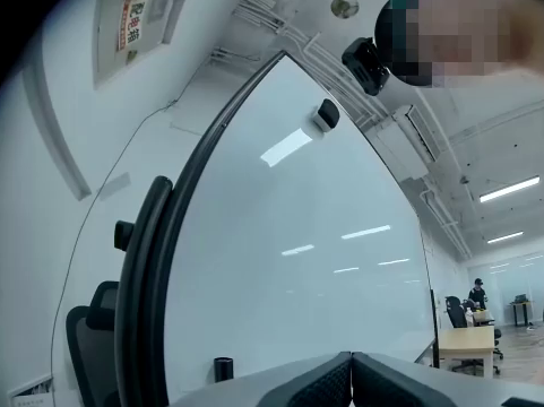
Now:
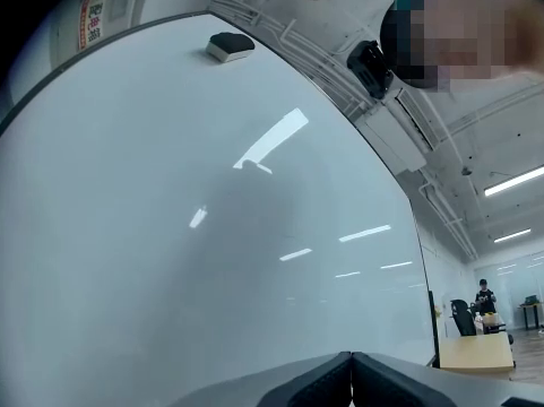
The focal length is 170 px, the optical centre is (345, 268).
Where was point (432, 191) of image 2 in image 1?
[432, 197]
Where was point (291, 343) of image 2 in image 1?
[380, 316]
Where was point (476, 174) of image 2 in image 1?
[473, 182]
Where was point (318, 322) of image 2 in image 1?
[386, 306]
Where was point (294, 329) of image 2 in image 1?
[380, 309]
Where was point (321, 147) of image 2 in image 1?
[376, 197]
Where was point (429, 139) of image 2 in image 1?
[432, 151]
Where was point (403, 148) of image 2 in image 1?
[408, 159]
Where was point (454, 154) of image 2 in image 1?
[453, 163]
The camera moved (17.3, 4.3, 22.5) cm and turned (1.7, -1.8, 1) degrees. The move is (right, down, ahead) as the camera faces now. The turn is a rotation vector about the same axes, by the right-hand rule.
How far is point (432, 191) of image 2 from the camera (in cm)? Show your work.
Same point in image 1: (432, 197)
Lens distortion: too large to triangulate
Depth by eye ~ 241.9 cm
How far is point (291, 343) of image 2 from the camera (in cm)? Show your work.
Same point in image 1: (380, 316)
Lens distortion: small
Without the rotation = (380, 316) rotated by (-1.7, 1.8, -1) degrees = (387, 321)
Parallax in x = 387 - 291 = 96 px
Pixels from centre = 387 - 345 = 42 px
Depth = (focal length * move right - pixels from centre * move ahead) / parallax = (170 * 17.3 - 42 * 22.5) / 96 = (2941 - 945) / 96 = 1996 / 96 = 20.8 cm
